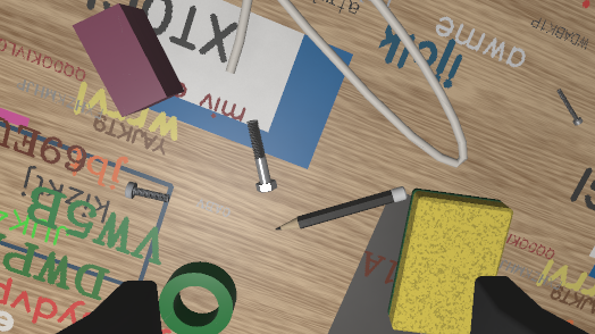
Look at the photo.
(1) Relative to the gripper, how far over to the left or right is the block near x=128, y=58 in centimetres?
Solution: 11 cm left
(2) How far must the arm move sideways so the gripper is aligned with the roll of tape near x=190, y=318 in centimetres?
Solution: 9 cm left
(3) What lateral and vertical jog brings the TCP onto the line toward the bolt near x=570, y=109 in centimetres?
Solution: 17 cm right; 2 cm up
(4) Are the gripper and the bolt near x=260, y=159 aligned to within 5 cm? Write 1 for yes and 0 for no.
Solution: 1
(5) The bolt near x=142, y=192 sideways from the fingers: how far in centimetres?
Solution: 12 cm left
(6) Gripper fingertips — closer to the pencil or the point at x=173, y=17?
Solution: the pencil
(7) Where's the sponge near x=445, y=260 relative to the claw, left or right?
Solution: right
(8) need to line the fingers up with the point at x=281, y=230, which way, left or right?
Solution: left
